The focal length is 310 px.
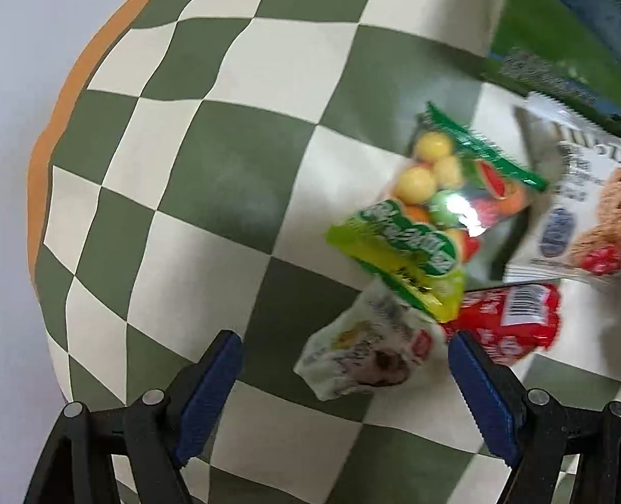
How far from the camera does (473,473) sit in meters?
0.127

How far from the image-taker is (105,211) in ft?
0.578

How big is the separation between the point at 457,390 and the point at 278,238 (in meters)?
0.117

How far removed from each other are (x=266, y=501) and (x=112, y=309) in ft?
0.514

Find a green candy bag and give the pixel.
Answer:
(408, 254)

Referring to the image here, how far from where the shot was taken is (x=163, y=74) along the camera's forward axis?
6.99 inches

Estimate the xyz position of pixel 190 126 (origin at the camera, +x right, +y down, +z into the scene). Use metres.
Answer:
(-0.072, -0.072, 0.163)

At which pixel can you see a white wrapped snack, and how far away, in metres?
(367, 355), 0.138 metres

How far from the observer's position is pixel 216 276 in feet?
0.506

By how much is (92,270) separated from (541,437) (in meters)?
0.241

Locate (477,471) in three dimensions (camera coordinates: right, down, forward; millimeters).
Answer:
(90, 127, 126)

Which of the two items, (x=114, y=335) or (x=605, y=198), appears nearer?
(x=605, y=198)

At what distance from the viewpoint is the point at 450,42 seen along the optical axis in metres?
0.126

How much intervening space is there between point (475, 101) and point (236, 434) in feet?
0.723

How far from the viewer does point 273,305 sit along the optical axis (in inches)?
5.84

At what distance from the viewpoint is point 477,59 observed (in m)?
0.123

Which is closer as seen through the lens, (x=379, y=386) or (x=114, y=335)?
(x=379, y=386)

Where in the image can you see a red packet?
(514,315)

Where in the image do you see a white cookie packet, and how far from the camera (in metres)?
(575, 208), 0.098 metres

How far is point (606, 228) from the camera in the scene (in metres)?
0.092
